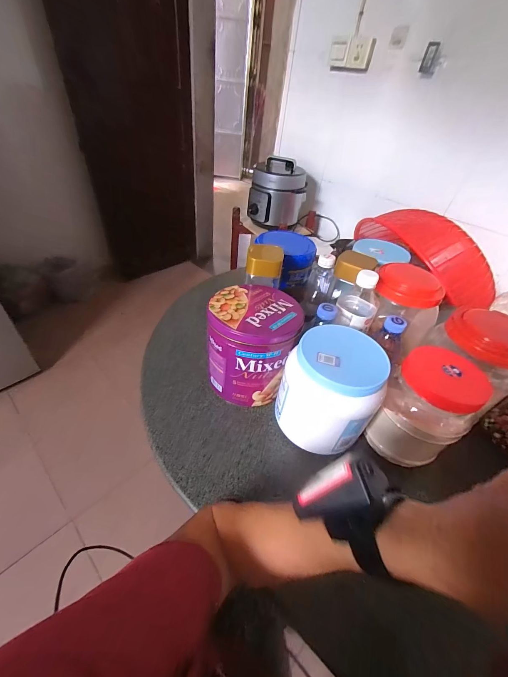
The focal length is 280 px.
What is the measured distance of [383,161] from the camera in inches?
45.45

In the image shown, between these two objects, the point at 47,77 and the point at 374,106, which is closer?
the point at 374,106

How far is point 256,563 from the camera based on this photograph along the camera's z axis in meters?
0.248

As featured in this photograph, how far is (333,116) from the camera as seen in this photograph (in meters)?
1.176

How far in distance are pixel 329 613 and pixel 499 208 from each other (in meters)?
1.249

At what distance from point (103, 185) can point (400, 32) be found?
5.267ft

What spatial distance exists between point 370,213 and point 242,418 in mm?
1194

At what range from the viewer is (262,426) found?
0.461 m

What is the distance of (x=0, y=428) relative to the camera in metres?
1.284

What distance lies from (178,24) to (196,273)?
4.488 ft

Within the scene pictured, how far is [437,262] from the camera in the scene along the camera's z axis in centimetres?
80.5

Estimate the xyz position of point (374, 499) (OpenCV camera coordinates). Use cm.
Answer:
(8.0, 10.7, 18.4)

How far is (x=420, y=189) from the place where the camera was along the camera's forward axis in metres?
1.113

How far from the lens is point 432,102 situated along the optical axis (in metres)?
0.985

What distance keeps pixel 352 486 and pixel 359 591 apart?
0.226m

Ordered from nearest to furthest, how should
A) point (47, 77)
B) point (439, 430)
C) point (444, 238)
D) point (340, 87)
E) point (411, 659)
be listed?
point (411, 659) → point (439, 430) → point (444, 238) → point (340, 87) → point (47, 77)

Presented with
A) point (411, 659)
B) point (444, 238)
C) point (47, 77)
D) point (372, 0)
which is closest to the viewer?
point (411, 659)

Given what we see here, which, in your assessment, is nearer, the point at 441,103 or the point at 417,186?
the point at 441,103

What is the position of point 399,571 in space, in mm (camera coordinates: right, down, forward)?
(94, 151, 179)

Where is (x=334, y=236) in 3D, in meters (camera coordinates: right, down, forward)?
(0.401, -0.512, 1.408)

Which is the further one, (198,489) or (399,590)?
(198,489)

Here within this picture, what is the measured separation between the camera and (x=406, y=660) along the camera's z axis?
0.876 feet

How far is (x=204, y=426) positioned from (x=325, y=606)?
0.879 feet
